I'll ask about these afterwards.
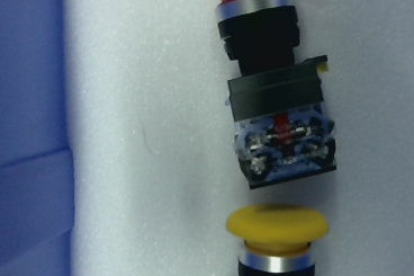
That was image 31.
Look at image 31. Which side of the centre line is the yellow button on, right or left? right
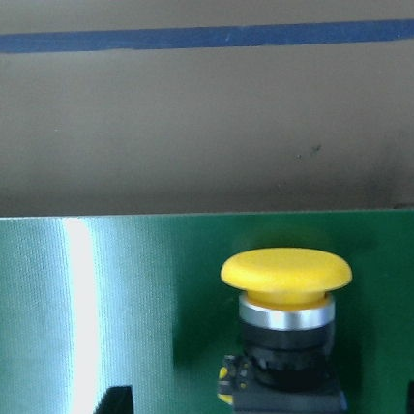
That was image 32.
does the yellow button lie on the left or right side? right
